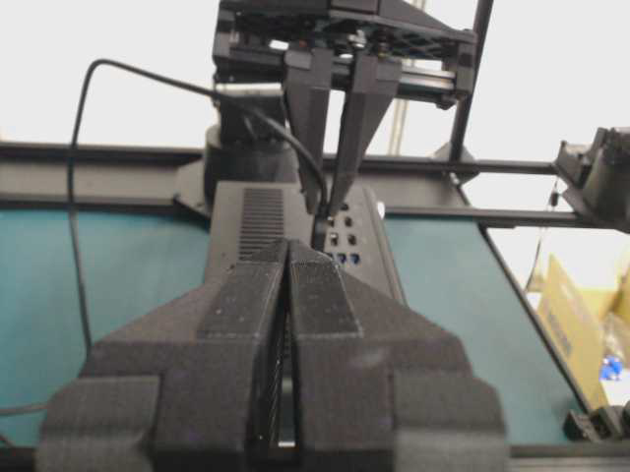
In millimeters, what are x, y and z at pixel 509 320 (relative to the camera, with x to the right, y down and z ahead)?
(206, 88, 626)

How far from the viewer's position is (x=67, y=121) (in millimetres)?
1083

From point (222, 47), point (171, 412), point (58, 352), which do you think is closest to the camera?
point (171, 412)

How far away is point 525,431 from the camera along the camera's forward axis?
500mm

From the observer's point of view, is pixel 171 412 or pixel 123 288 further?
pixel 123 288

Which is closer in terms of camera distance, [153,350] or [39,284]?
[153,350]

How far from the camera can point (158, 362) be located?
61 millimetres

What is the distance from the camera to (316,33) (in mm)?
305

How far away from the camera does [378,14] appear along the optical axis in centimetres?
28.1

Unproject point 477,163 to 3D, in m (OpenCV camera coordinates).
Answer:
(0.256, -0.100, 0.920)

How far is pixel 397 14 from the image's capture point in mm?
288

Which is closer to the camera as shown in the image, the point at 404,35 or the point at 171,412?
the point at 171,412

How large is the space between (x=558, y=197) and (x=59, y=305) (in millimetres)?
662

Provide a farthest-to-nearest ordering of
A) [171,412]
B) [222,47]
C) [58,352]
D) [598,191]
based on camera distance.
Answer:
[598,191] > [58,352] > [222,47] > [171,412]

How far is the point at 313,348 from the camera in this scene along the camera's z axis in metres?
0.063

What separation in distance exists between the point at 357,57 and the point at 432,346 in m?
0.252

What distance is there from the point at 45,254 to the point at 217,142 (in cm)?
21.5

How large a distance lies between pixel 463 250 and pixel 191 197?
0.326m

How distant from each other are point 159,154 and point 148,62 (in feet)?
1.090

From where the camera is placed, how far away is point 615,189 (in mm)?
770

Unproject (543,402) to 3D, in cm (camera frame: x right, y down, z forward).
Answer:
(20.4, 14.6, 53.1)

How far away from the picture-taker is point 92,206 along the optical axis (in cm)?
73.3

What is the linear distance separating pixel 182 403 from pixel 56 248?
25.69 inches
